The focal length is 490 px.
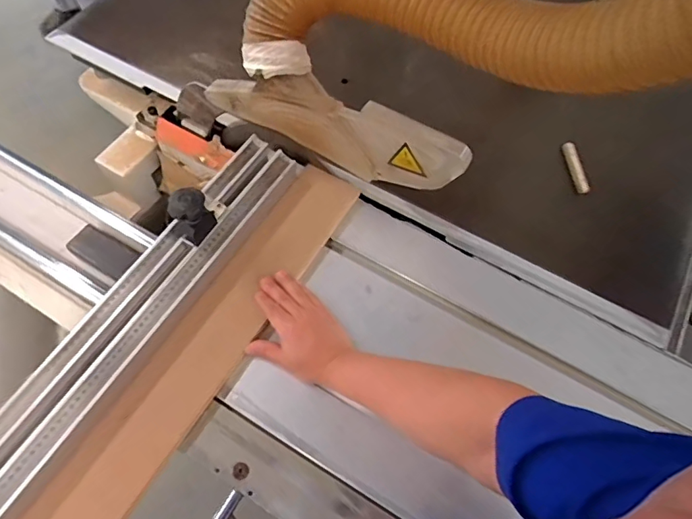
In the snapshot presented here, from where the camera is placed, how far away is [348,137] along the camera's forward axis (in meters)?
0.688

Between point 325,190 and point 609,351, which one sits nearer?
point 609,351

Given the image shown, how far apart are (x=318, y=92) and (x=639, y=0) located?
0.388m

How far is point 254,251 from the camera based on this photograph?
28.77 inches

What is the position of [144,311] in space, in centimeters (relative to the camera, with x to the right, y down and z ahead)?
(-26.3, 6.8, 64.0)

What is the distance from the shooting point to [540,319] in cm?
70.7

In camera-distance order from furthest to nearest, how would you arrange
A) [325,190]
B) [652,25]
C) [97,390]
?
1. [325,190]
2. [97,390]
3. [652,25]

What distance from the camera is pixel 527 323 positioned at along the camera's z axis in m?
0.706

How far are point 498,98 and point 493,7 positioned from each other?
1.252 ft

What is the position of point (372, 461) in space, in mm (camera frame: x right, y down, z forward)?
(33, 253, 613)

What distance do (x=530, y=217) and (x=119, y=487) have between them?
2.479 ft

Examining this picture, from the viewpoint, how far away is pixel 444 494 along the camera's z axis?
0.592 m

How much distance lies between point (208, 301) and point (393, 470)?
0.327 m

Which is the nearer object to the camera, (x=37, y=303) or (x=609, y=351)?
(x=609, y=351)

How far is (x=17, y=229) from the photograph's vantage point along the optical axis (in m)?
0.887

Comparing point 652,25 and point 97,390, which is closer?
point 652,25

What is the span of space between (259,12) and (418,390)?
49.9 centimetres

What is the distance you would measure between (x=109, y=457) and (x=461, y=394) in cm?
42.9

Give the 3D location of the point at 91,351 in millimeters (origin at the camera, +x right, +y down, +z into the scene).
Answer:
(-320, 115, 615)

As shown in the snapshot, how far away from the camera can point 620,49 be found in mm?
415

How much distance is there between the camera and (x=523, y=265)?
74.2 centimetres

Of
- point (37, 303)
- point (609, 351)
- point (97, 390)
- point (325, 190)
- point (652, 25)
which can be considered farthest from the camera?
point (37, 303)

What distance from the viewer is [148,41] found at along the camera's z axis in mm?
1039
